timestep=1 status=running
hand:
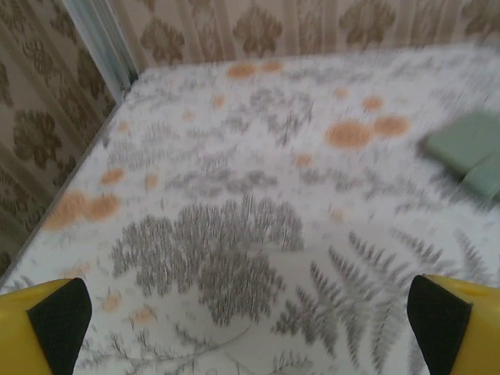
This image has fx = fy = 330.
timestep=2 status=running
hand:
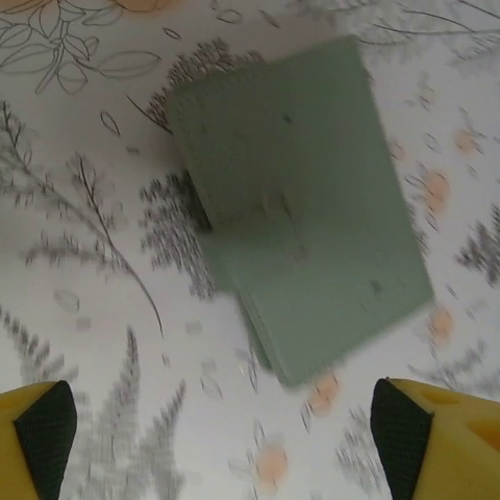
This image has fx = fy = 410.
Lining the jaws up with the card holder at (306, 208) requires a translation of 2.8 cm to the right and 2.5 cm up.
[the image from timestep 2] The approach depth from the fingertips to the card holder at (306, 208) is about 5.9 cm.
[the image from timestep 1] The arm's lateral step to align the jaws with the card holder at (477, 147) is 18.2 cm to the right.
